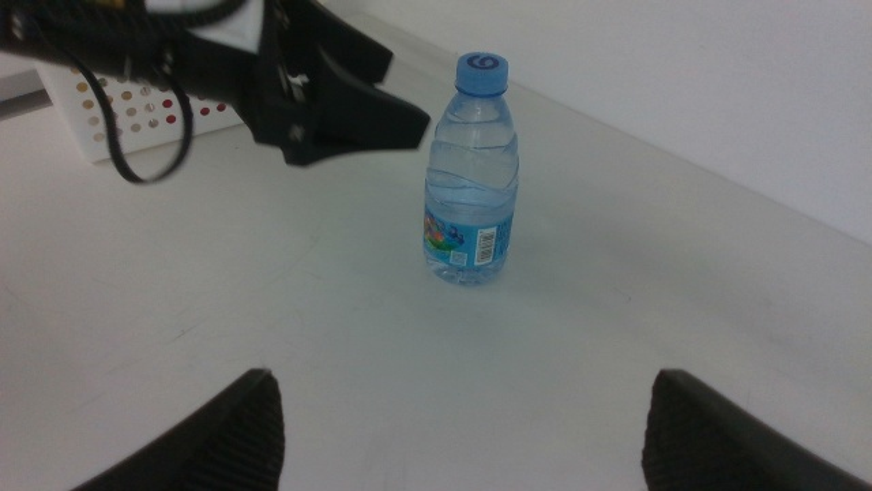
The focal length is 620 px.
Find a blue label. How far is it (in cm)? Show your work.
Location: (470, 243)
Edge pixels: (424, 236), (509, 243)
Apparent size = √((509 - 424)² + (243 - 236)²) = 85 px
True size ≈ 6.0 cm
Distance from the camera = focal length · true size / apparent size = 620 · 6.0 / 85 = 43.8 cm
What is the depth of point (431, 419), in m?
0.37
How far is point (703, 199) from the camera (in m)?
0.55
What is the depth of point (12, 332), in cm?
41.6
